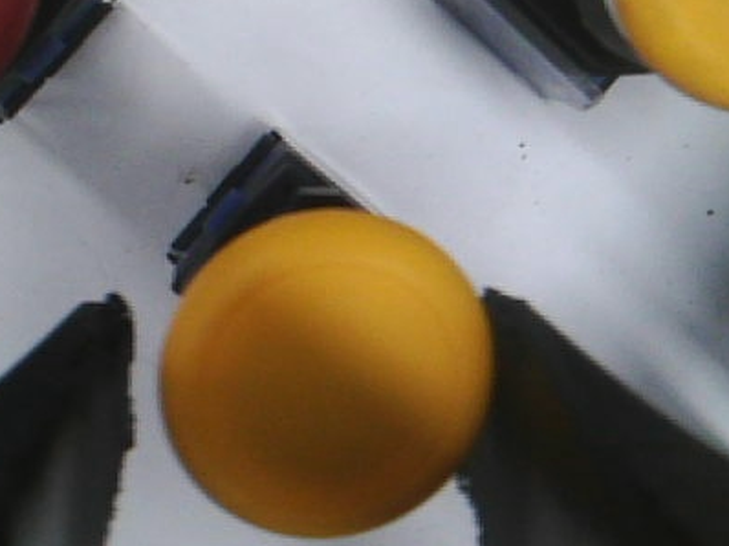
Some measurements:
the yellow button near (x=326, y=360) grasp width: 0.037 m
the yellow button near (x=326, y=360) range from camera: 0.101 m
